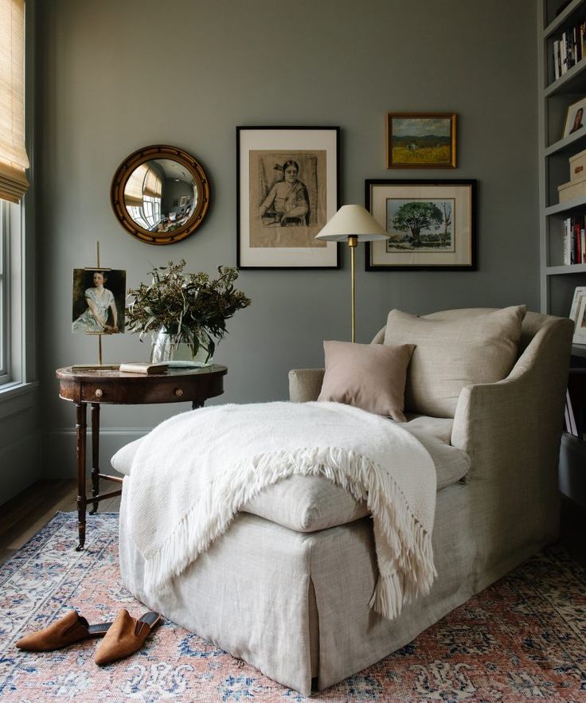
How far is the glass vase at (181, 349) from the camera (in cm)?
264.5
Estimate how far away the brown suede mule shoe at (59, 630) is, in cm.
173.1
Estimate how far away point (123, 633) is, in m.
1.728
